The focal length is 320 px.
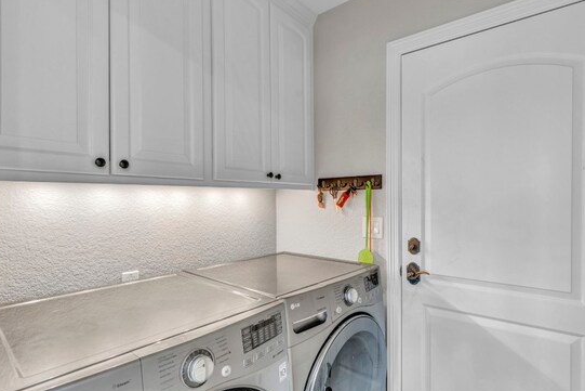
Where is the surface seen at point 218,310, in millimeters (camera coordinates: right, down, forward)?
(-242, 379, 1059)

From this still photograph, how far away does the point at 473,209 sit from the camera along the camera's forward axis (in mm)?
1410

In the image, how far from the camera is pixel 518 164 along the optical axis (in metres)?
1.31

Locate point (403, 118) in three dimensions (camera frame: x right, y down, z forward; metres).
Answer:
(0.56, -0.39, 1.61)

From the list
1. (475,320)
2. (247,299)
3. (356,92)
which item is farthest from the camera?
(356,92)

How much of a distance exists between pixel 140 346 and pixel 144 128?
75 cm

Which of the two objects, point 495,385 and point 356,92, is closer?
point 495,385

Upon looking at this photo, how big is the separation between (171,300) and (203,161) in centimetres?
57

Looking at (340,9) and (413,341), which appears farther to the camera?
(340,9)

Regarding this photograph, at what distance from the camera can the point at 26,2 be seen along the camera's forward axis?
37.9 inches

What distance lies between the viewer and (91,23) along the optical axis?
1.08m

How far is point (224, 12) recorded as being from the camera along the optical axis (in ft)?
4.82

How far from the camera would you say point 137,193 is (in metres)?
1.52

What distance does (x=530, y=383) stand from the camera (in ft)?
4.15

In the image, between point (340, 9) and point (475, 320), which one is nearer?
point (475, 320)

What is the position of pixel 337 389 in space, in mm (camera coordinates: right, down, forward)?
(192, 812, 1323)

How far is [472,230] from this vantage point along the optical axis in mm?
1410

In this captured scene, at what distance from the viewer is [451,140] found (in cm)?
147

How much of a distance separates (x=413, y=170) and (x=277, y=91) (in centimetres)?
82

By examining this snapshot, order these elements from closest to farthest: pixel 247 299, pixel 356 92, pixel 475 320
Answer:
pixel 247 299 < pixel 475 320 < pixel 356 92

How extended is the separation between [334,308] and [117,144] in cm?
103

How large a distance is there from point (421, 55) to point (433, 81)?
0.15 meters

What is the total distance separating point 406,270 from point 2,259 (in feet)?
5.48
